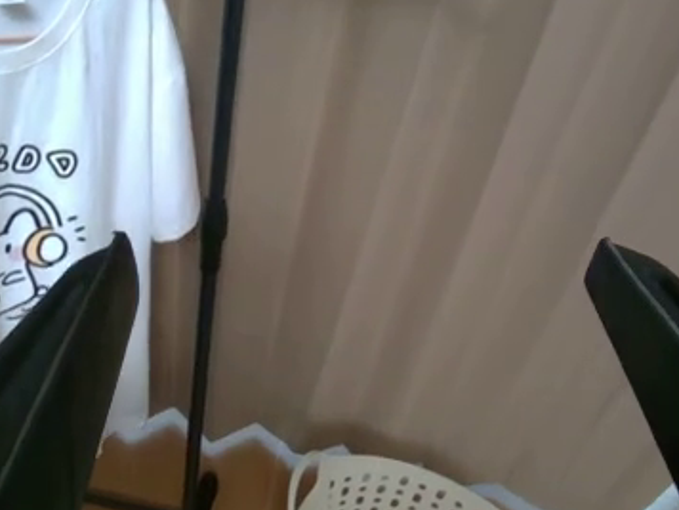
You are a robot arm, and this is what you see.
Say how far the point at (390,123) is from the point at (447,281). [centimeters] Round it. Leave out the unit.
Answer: 30
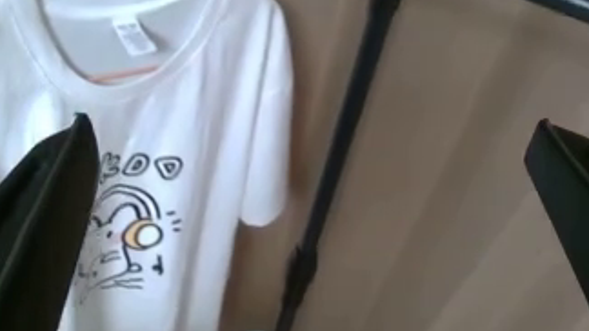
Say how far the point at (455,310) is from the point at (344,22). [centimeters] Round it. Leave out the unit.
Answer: 54
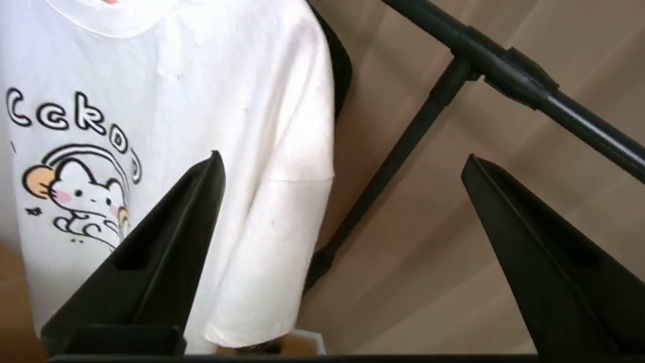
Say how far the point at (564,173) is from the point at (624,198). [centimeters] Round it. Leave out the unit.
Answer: 8
